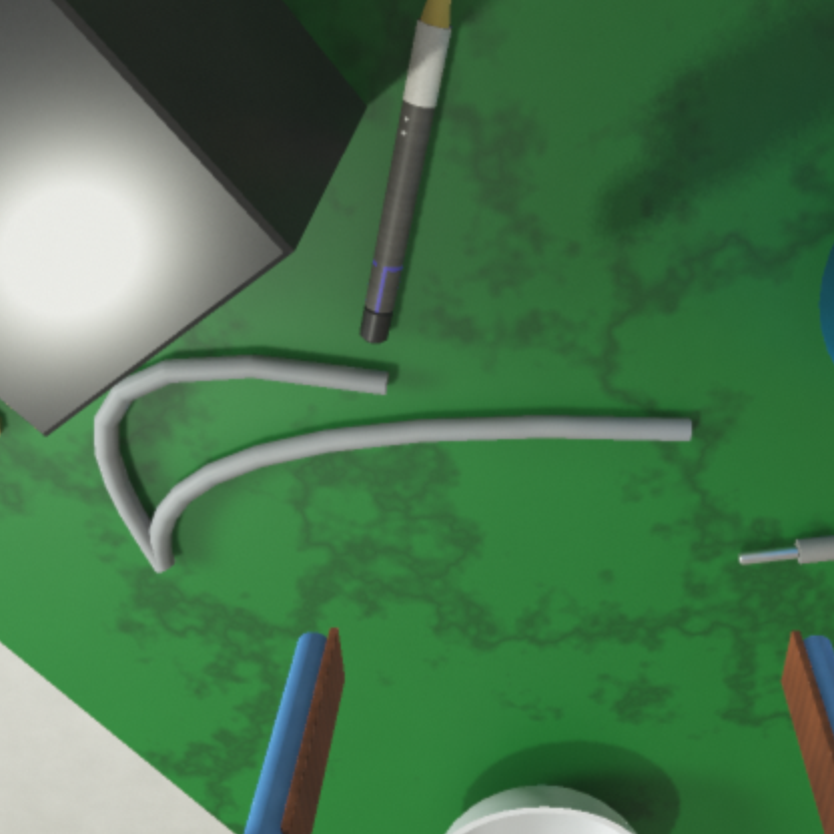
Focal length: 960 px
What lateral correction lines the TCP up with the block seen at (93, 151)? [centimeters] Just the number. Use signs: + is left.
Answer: +6.9
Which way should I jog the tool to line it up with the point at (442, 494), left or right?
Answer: left
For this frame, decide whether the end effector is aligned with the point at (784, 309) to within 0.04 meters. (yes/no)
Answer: no
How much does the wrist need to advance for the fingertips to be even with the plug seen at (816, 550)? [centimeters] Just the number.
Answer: 10.3
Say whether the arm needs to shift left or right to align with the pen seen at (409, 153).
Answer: left
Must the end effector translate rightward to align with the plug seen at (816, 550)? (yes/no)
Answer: yes
